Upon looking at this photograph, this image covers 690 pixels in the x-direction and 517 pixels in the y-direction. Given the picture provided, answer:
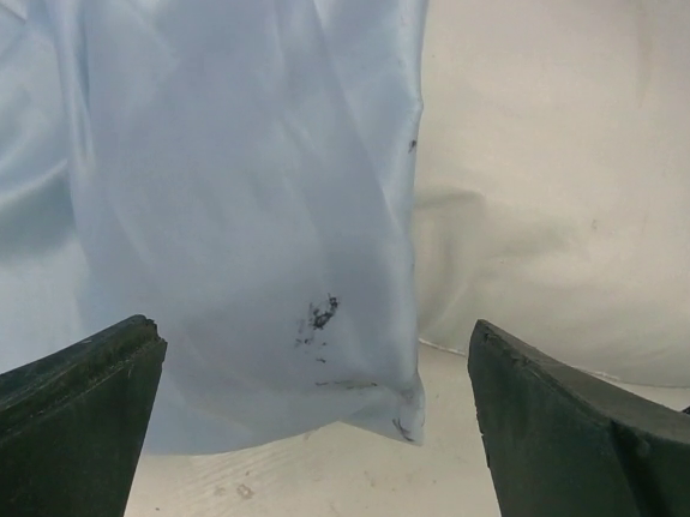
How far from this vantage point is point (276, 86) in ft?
0.708

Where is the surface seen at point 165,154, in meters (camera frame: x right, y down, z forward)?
(-0.081, -0.047, 0.232)

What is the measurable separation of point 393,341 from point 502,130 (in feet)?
0.341

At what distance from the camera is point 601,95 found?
23.8cm

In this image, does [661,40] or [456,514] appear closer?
[661,40]

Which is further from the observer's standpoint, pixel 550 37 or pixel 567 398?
pixel 550 37

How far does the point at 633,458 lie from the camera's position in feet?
0.219

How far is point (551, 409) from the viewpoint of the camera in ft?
0.301

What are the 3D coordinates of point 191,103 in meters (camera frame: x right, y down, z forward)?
(-0.068, -0.068, 0.228)

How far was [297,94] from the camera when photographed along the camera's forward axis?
21.3cm

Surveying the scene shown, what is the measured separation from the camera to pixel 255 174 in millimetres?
218

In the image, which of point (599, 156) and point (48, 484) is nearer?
point (48, 484)

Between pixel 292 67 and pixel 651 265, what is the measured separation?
0.188m

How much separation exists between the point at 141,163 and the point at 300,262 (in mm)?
90

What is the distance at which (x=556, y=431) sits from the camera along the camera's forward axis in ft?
0.294

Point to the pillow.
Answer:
(604, 204)

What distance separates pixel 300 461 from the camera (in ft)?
1.171
